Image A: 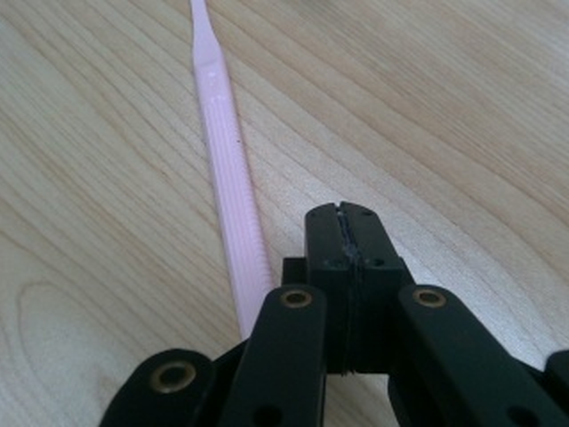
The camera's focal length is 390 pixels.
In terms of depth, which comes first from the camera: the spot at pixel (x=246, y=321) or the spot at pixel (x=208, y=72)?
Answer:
spot at pixel (x=246, y=321)
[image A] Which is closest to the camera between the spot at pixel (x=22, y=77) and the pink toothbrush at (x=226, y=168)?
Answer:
pink toothbrush at (x=226, y=168)
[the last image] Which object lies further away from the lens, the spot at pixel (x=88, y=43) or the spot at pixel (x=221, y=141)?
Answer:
spot at pixel (x=88, y=43)
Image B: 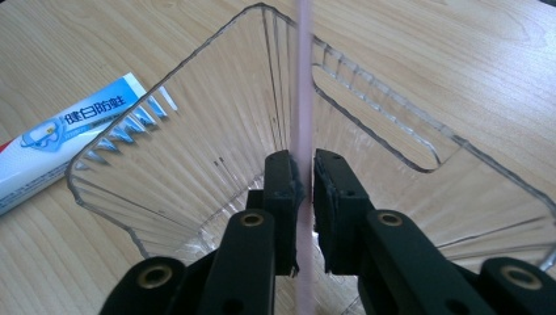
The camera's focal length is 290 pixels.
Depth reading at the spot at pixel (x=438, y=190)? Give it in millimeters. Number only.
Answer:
183
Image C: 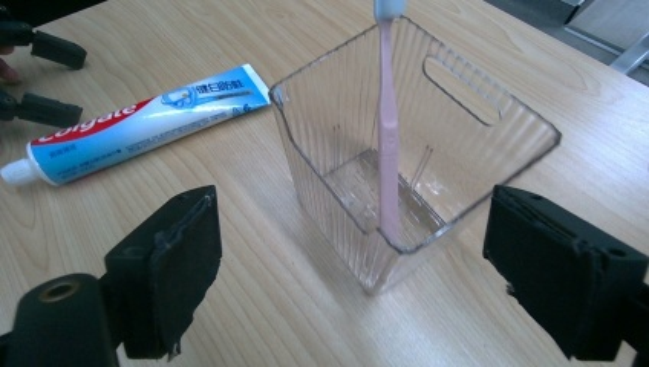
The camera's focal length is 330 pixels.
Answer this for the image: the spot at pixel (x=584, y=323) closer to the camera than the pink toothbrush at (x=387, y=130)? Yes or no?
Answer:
Yes
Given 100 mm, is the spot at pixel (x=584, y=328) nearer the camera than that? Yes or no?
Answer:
Yes
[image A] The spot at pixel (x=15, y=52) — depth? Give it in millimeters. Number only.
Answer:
171
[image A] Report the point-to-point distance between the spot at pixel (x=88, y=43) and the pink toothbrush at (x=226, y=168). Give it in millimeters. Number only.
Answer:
90
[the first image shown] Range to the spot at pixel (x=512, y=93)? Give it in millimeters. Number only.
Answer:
138
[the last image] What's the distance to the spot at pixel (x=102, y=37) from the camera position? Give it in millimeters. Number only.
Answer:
372
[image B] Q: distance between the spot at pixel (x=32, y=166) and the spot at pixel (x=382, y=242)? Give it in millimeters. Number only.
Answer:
232
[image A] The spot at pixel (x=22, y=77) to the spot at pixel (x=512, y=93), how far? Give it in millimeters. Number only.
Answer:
196
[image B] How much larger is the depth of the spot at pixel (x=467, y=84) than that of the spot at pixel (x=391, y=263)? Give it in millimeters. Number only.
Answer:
157
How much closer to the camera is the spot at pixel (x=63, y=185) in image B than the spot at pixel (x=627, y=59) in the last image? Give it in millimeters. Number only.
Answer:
956
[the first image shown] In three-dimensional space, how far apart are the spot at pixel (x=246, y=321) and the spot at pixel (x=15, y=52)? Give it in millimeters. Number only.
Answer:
155
